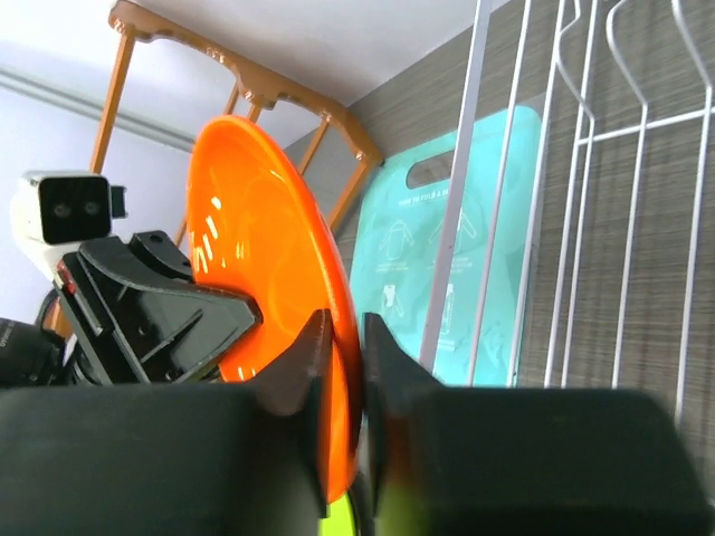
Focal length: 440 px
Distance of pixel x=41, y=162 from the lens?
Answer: ~73.3 cm
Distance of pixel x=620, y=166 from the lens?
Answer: ~28.4 cm
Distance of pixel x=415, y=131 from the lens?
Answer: ~48.6 cm
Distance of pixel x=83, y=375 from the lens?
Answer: ~25.4 cm
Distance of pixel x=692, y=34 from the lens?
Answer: ~26.5 cm
